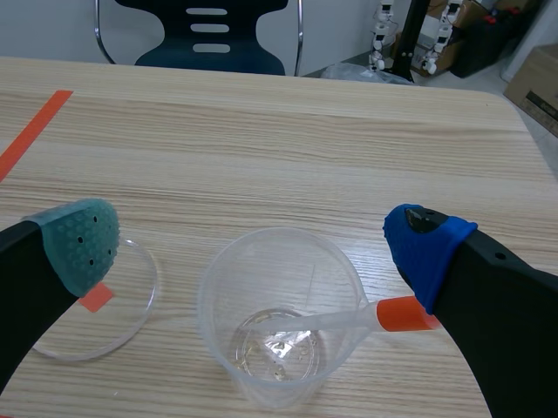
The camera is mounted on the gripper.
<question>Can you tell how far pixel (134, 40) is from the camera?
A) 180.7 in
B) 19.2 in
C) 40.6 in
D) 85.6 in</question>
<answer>C</answer>
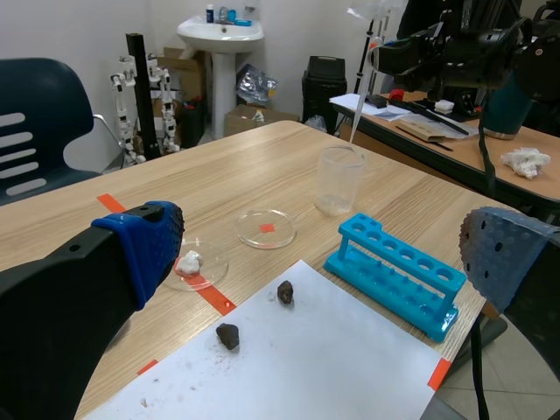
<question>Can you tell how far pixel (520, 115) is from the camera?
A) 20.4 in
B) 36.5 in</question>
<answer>B</answer>
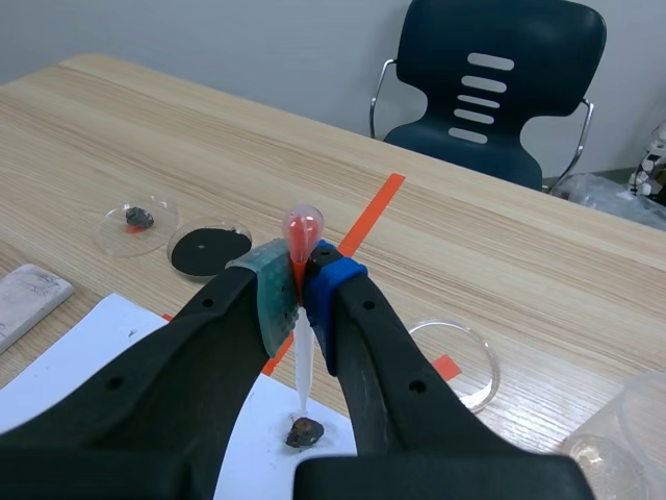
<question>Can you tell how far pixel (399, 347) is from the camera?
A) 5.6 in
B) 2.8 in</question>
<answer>B</answer>
